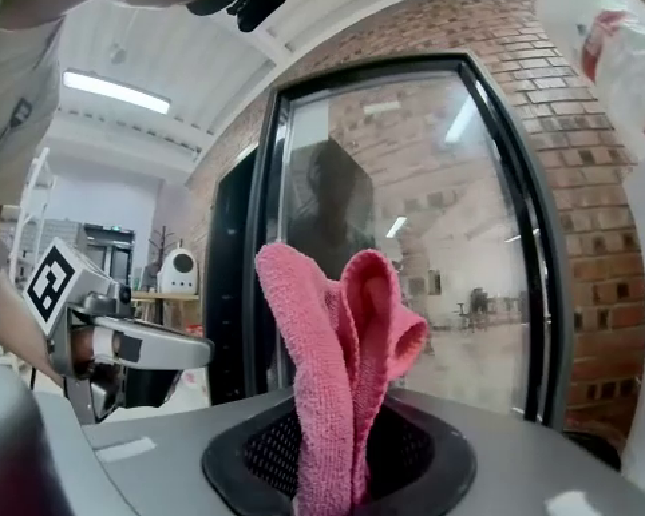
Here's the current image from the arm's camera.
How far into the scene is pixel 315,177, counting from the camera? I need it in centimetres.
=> 30.1
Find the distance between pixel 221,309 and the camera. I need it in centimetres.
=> 54.4
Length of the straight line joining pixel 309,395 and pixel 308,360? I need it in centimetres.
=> 1.3
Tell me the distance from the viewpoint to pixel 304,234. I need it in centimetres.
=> 28.8
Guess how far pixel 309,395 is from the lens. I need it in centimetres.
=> 6.2
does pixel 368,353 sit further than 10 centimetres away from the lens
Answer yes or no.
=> no
